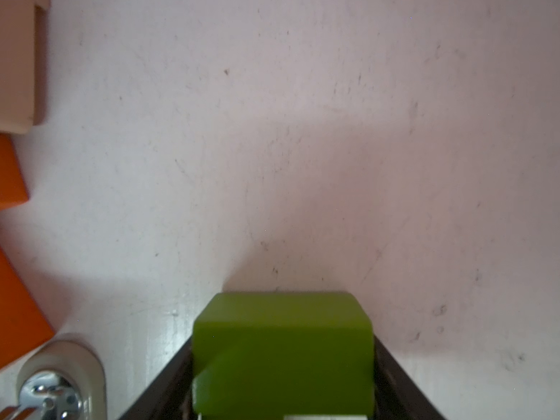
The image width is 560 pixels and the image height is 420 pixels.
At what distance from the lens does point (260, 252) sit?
0.11 m

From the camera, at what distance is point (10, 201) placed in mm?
106

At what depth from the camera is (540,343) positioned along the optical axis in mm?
105

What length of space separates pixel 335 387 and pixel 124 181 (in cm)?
11.3

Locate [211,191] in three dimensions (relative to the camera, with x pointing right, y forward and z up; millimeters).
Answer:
(-30, 108, 8)

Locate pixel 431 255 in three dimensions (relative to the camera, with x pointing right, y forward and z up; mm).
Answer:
(67, 105, -19)

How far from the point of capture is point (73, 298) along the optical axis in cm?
11.6

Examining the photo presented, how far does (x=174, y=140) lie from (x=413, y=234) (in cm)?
11.2

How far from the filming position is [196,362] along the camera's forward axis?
8.1 centimetres

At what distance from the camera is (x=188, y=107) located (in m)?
0.10

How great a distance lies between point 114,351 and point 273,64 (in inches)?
5.61

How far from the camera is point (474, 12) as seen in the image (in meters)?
0.10

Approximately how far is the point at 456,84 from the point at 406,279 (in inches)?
3.19

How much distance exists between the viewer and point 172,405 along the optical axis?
6.9 cm

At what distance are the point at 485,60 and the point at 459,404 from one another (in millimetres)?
143

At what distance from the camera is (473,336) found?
0.11 meters

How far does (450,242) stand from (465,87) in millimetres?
62

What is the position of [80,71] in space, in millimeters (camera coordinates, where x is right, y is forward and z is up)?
(-86, 107, 56)
